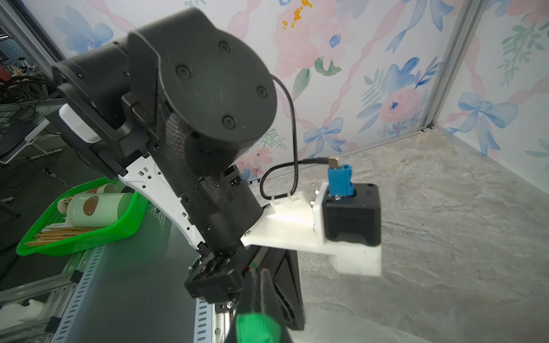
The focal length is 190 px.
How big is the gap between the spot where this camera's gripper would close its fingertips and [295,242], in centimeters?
5.3

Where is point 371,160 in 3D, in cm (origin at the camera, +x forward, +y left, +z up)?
(62.4, -35.3, 3.3)

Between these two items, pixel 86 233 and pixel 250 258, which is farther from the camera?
pixel 86 233

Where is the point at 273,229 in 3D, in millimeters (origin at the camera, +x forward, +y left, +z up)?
(155, -9, -44)

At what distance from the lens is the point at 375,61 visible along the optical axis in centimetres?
55.2

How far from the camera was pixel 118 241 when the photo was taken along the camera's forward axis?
0.634m

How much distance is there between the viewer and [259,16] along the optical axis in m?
0.438

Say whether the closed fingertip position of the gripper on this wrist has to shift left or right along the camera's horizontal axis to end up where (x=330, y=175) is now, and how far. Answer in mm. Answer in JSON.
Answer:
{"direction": "right", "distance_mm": 47}

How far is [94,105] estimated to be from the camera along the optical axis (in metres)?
0.130

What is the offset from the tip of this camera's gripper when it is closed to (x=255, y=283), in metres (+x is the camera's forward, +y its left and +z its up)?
(-0.014, 0.004, 0.007)

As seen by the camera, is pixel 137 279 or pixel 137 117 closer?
pixel 137 117

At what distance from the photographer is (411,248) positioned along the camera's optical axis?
1.413ft

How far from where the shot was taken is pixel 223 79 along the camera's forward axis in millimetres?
87

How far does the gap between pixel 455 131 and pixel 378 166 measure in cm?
28.7

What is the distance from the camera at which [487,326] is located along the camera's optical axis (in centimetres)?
32.8

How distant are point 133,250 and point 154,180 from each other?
0.382 metres

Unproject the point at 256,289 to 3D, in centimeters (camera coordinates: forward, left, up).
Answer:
(7.8, 0.2, -4.5)

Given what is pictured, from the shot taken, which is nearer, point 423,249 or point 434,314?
point 434,314

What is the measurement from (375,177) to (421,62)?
348 millimetres

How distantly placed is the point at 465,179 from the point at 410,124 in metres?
0.275

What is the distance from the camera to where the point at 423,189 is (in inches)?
20.30

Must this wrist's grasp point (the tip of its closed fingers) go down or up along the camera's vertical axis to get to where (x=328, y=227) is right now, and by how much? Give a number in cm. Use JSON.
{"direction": "up", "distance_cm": 1.8}

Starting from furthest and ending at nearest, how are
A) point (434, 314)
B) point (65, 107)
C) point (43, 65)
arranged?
point (43, 65), point (434, 314), point (65, 107)

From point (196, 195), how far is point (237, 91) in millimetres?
86

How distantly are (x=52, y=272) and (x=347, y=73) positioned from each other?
1.079 metres

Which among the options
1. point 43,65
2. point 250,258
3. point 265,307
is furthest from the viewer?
point 43,65

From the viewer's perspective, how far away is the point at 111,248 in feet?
2.030
